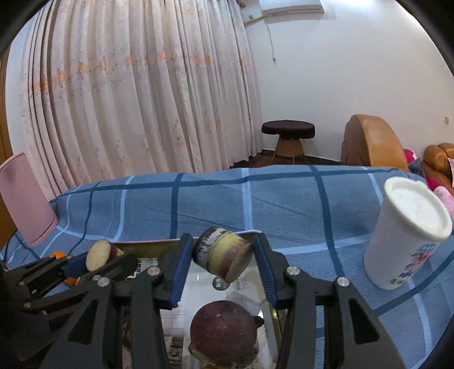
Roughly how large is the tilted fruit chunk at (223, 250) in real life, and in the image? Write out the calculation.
Real size ≈ 3.3 cm
Edge pixels: (210, 273), (235, 232)
Apparent size = √((235 - 210)² + (273 - 232)²) = 48 px
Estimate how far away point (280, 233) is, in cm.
20.2
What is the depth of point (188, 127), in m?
1.336
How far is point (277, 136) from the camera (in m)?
2.258
